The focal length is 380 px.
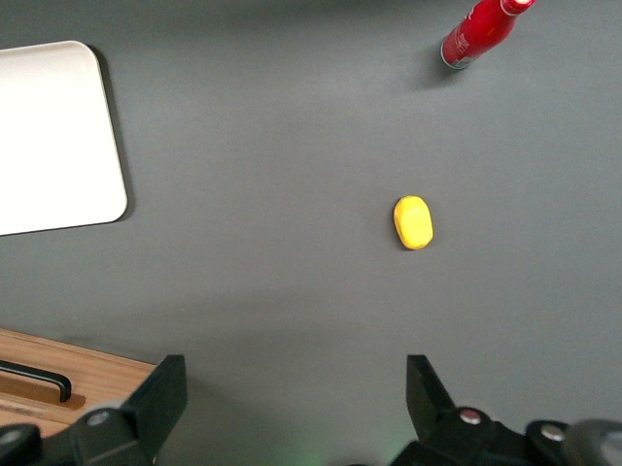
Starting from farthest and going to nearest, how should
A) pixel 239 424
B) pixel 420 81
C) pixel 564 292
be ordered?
pixel 239 424 > pixel 564 292 > pixel 420 81

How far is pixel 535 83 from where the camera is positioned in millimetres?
548

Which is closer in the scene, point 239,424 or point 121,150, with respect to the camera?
point 121,150

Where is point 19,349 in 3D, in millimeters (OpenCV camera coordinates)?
(-469, 185, 589)

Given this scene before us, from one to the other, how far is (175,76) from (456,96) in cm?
41.7

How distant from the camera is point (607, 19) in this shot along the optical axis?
0.532m

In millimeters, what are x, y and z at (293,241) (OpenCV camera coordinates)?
(-34, 12, 592)

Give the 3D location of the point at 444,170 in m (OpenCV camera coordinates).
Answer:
(0.197, -0.097, 0.571)

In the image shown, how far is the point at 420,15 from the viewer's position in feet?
1.751

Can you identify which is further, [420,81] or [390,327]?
[390,327]

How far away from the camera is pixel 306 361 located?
0.627 meters

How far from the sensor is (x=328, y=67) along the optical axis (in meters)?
0.547

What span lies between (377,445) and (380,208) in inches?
16.46

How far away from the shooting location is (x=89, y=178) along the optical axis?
57.8cm

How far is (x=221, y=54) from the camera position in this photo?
1.791 ft

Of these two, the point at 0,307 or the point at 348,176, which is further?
the point at 0,307

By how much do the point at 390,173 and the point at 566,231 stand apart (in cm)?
29.5

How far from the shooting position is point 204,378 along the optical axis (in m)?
0.634

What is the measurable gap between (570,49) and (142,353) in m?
0.817

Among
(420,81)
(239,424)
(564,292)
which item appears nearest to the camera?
(420,81)

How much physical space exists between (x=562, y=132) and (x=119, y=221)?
69.7 cm

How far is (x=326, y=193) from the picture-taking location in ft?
1.899

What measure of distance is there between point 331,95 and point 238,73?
14.1 centimetres
